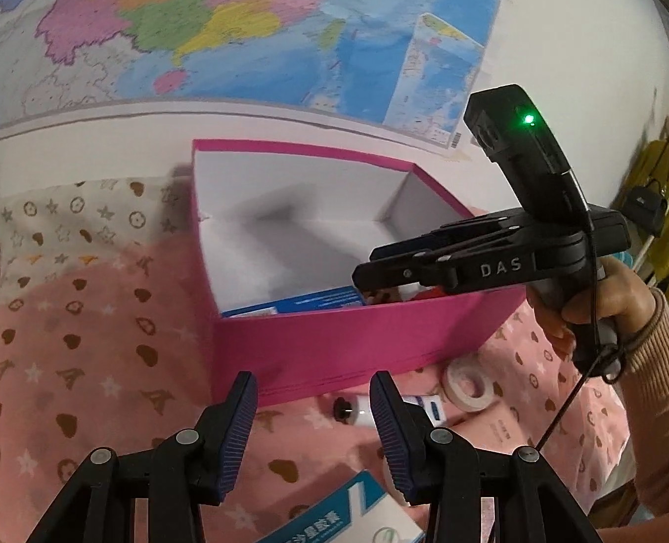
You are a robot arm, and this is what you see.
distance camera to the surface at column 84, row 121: 22 centimetres
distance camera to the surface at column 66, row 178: 25 centimetres
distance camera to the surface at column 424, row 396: 24 centimetres
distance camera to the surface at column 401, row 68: 33 centimetres
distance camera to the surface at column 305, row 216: 39 centimetres
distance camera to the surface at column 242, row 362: 15 centimetres
